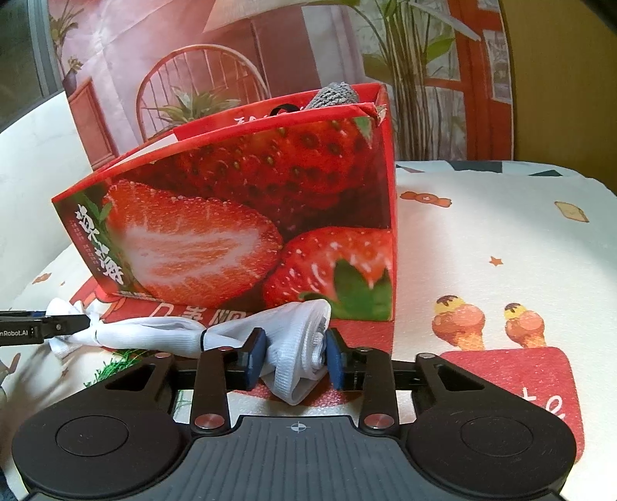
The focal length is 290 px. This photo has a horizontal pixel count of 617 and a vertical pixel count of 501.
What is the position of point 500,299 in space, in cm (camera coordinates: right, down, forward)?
(14.4, 2.1, 16.7)

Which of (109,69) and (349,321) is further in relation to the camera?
(109,69)

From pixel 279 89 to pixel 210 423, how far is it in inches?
24.71

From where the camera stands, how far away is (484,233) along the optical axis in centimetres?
22.6

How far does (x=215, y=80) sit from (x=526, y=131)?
2.235 ft

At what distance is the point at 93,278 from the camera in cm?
33.0

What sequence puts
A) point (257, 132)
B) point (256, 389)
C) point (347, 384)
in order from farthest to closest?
point (256, 389) > point (257, 132) > point (347, 384)

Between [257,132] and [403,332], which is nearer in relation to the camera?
[257,132]

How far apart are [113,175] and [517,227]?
0.350 metres

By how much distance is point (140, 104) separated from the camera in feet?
2.027

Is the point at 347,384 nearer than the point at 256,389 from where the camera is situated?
Yes

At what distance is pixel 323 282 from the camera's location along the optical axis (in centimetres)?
17.3

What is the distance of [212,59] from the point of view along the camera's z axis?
0.504 metres

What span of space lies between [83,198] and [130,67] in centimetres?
66.7

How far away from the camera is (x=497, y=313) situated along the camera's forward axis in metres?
0.159

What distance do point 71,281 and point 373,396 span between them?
460mm

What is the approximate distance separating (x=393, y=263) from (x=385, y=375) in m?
0.085

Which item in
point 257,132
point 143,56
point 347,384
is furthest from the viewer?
point 143,56

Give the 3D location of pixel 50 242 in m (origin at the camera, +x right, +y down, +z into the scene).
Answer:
(-1.085, -0.120, 0.924)

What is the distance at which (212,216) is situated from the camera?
0.163 metres

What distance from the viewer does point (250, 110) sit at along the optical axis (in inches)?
12.96

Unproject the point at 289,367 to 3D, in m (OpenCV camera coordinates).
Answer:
(-0.003, 0.041, 0.117)

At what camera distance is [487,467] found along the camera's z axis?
0.036m
